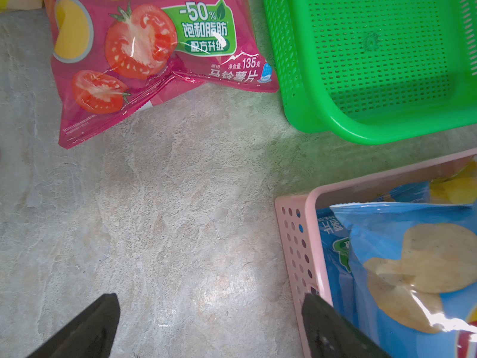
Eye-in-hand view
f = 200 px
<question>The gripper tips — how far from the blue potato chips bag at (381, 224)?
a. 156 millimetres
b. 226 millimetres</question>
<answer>a</answer>
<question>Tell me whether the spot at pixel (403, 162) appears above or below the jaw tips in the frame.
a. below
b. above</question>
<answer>b</answer>
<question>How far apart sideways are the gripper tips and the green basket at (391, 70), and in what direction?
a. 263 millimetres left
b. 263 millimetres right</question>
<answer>b</answer>
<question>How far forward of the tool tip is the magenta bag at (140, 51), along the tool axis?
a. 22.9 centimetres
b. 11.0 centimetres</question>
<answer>b</answer>
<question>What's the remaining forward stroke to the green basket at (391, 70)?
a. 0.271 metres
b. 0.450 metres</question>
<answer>a</answer>
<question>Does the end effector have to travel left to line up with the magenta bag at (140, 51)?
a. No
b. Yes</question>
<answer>b</answer>
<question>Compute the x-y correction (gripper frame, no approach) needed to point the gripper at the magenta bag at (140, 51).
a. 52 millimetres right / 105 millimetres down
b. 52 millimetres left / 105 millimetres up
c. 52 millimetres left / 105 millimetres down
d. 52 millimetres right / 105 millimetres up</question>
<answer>b</answer>
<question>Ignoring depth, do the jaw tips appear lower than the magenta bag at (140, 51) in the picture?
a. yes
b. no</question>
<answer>a</answer>
